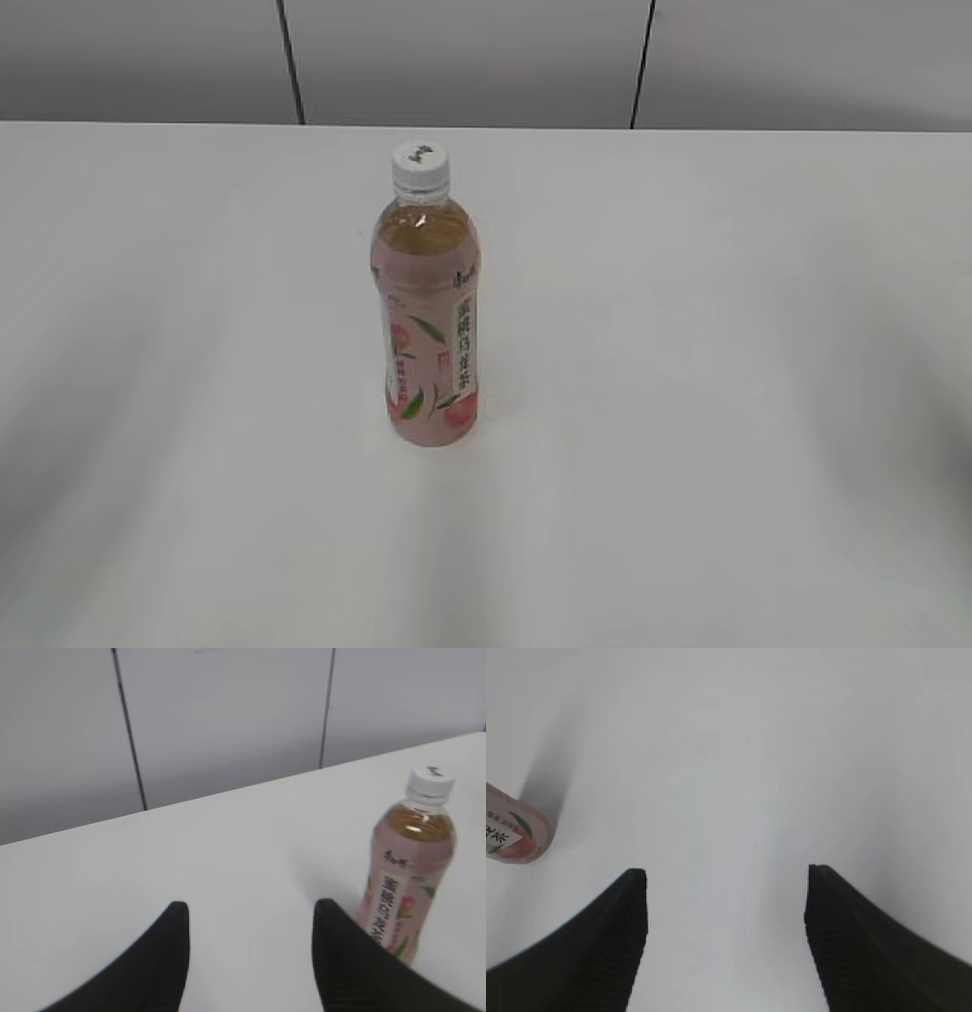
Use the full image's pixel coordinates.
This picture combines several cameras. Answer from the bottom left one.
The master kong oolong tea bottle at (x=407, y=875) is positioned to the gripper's right.
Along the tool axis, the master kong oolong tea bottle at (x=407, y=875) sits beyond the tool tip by 16.3 cm.
